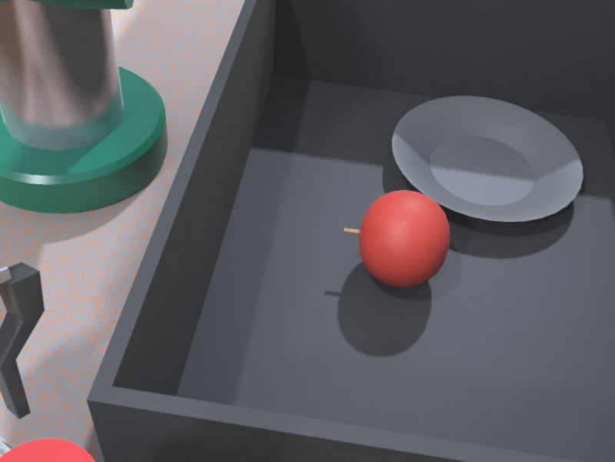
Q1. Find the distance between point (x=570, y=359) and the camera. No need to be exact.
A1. 45 centimeters

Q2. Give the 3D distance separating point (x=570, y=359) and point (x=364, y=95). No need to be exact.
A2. 28 centimeters

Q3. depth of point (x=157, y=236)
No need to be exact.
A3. 34 centimeters

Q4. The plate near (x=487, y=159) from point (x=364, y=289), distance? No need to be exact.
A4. 17 centimeters

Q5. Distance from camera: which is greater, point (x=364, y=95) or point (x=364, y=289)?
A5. point (x=364, y=95)

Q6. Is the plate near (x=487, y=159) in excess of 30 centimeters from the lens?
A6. yes

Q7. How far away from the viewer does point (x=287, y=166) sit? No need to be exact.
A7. 55 centimeters

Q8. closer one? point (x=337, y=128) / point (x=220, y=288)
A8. point (x=220, y=288)

